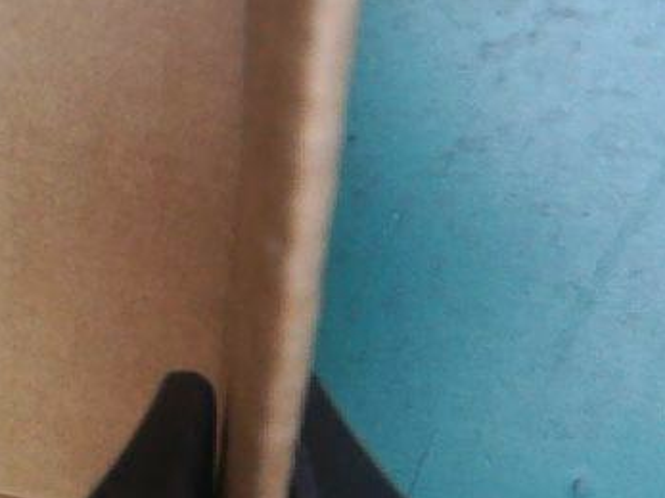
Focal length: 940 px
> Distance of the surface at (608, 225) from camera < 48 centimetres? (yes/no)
Yes.
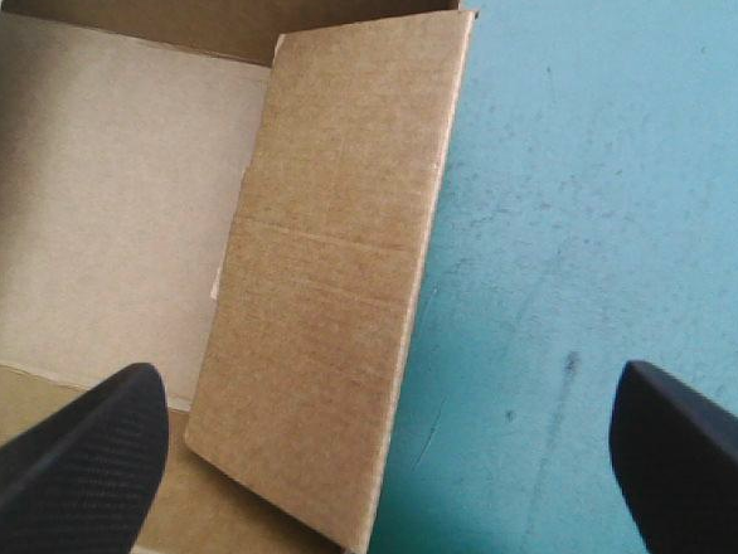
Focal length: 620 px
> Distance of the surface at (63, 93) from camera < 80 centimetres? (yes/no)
Yes.
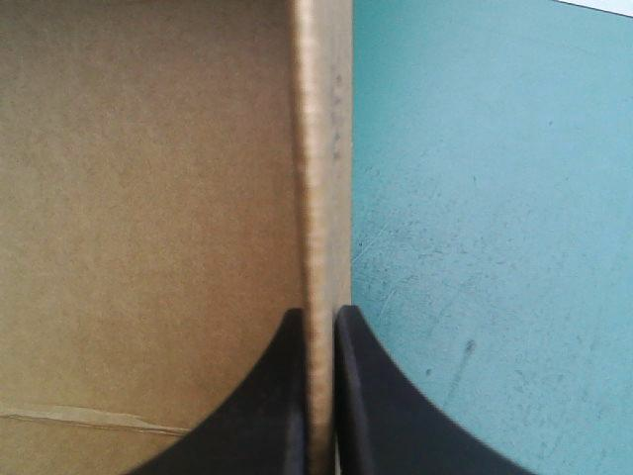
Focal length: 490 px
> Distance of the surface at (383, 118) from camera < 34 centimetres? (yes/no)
No.
